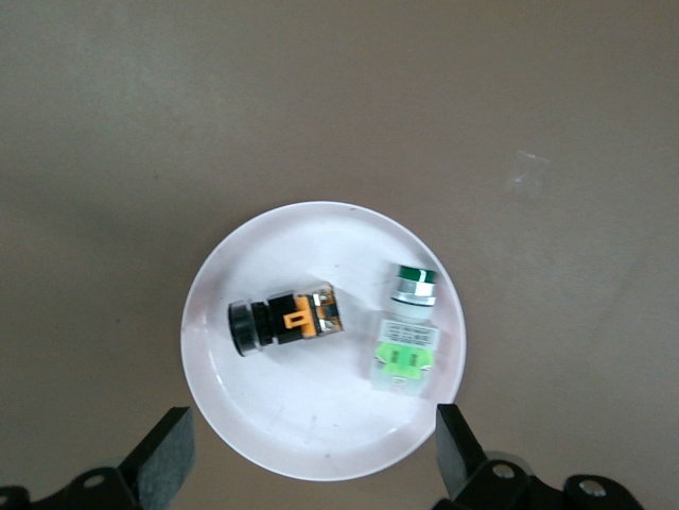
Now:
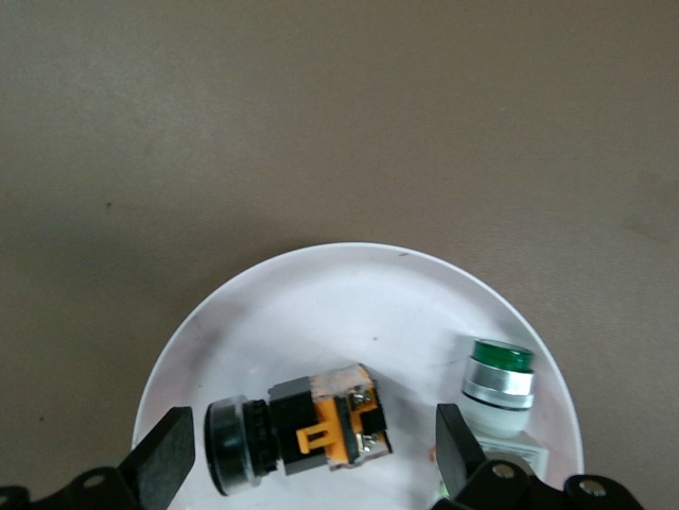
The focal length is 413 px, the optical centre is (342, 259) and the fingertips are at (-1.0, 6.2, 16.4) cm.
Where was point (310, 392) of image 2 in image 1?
[292, 294]
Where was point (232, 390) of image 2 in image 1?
[243, 300]
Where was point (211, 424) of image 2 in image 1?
[232, 314]
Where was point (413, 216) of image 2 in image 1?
[362, 184]
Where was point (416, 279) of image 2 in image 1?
[363, 226]
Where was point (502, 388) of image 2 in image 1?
[415, 292]
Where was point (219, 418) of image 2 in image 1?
[236, 311]
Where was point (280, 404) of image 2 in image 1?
[274, 301]
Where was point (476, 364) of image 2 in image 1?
[400, 279]
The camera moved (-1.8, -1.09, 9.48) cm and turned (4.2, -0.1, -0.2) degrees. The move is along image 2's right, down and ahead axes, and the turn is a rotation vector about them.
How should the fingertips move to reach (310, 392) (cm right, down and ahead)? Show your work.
Same point in image 1: (292, 294)
Lens distortion: small
With the camera's turn undone = (292, 294) rotated by (-4.2, 0.1, 0.2) degrees = (292, 325)
Disparity in y = 325 - 392 = -67 px
Pixels from centre = 325 - 259 = 66 px
Depth = (focal length * move down - pixels from centre * move ahead) / disparity = (413 * (-1.09) - 66 * 9.48) / (-67) = (-450.17 - 625.68) / (-67) = -1075.85 / (-67) = 16.1 cm
Right of the camera = (x - centre x) * depth / focal length = (310 - 342) * 16.1 / 413 = -1.2 cm
Down from the camera = (y - centre y) * depth / focal length = (392 - 259) * 16.1 / 413 = 5.2 cm
Offset = (right, down, depth) - fingertips = (-1.2, 5.2, 16.1) - (-1.0, 6.2, 16.4) = (-0.2, -1.0, -0.3) cm
Is that point where the fingertips would close? maybe
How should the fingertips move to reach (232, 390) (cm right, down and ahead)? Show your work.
Same point in image 1: (243, 300)
Lens distortion: small
With the camera's turn undone = (243, 300) rotated by (-4.2, 0.1, 0.2) degrees = (243, 330)
Disparity in y = 330 - 390 = -60 px
Pixels from centre = 330 - 259 = 71 px
Depth = (focal length * move down - pixels from centre * move ahead) / disparity = (413 * (-1.09) - 71 * 9.48) / (-60) = (-450.17 - 673.08) / (-60) = -1123.25 / (-60) = 18.7 cm
Right of the camera = (x - centre x) * depth / focal length = (232 - 342) * 18.7 / 413 = -5.0 cm
Down from the camera = (y - centre y) * depth / focal length = (390 - 259) * 18.7 / 413 = 5.9 cm
Offset = (right, down, depth) - fingertips = (-5.0, 5.9, 18.7) - (-1.0, 6.2, 16.4) = (-4.0, -0.3, 2.3) cm
Is that point where the fingertips would close? no
